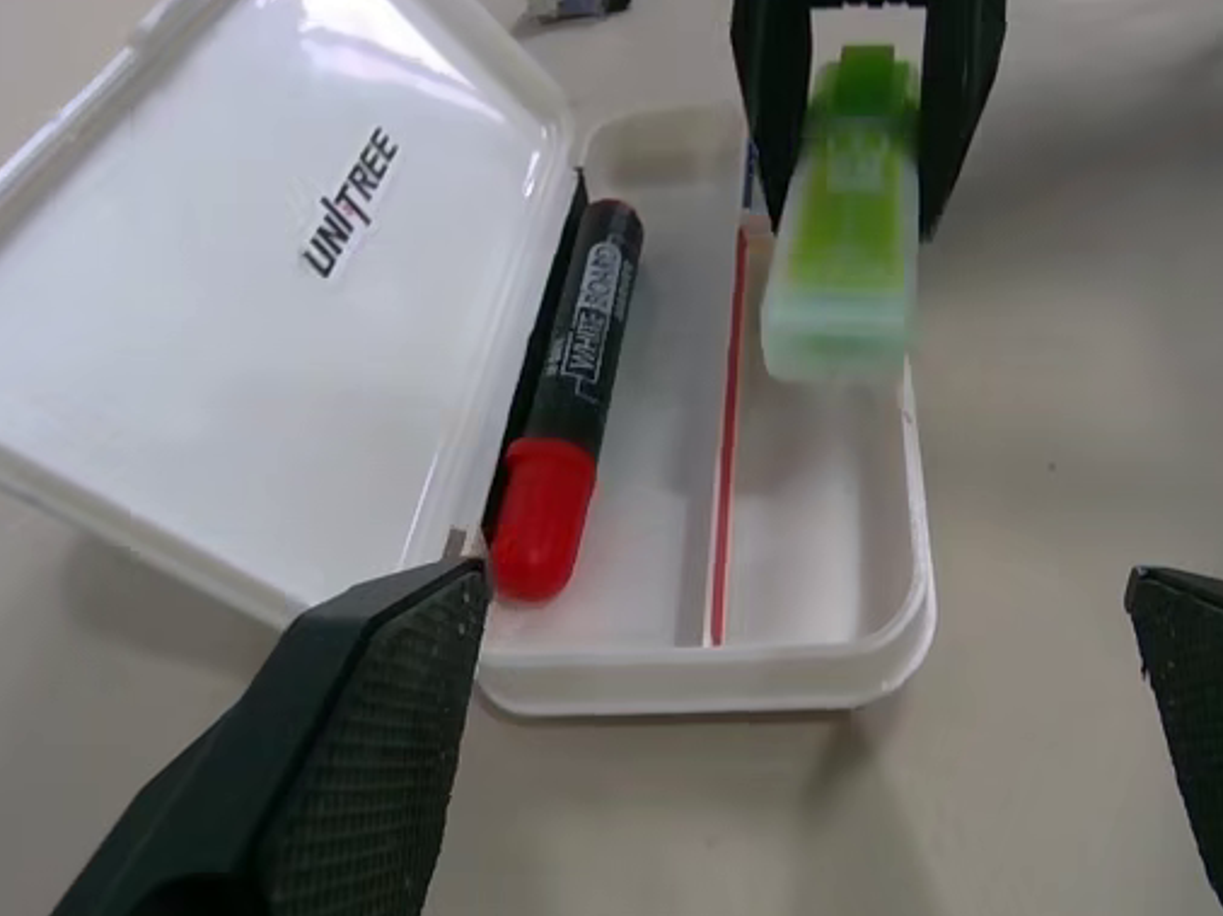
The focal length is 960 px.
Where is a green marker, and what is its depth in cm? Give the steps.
Pixel: (837, 317)
Edge pixels: (785, 212), (918, 216)
Size in pixels = sqrt((918 - 785)^2 + (216 - 212)^2) = 133 px
Actual size ≈ 2.7 cm
Distance = focal length * actual size / size in pixels = 960 * 2.7 / 133 = 19.5 cm
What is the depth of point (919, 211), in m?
0.20
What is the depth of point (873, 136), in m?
0.20
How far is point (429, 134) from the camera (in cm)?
23.5
